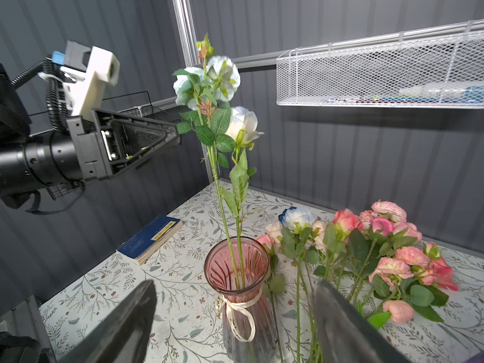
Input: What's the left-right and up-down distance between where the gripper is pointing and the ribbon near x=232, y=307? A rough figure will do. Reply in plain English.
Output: 0 cm left and 21 cm down, roughly.
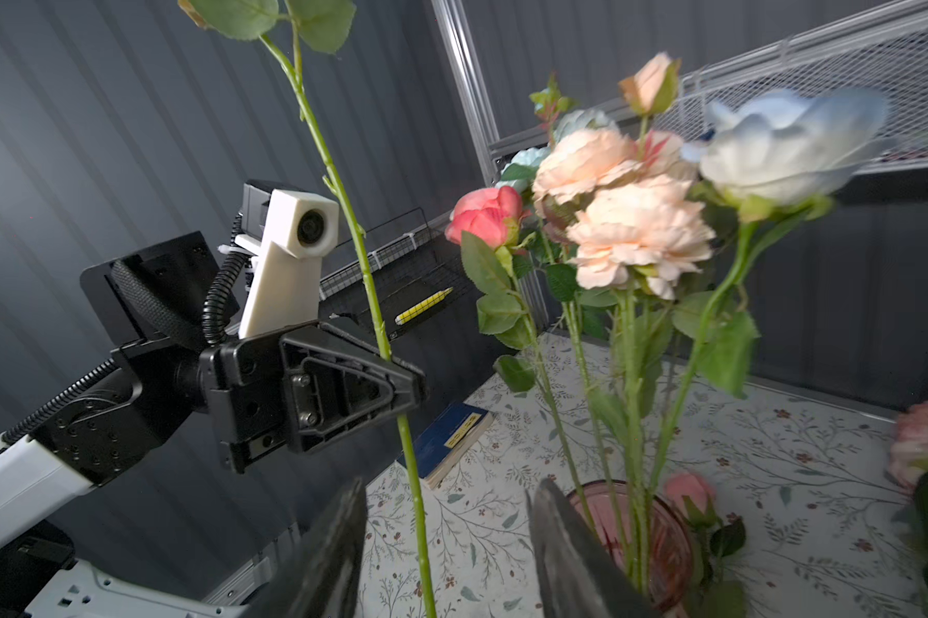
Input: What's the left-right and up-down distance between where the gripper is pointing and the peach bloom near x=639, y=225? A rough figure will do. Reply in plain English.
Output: 11 cm right and 4 cm up, roughly.
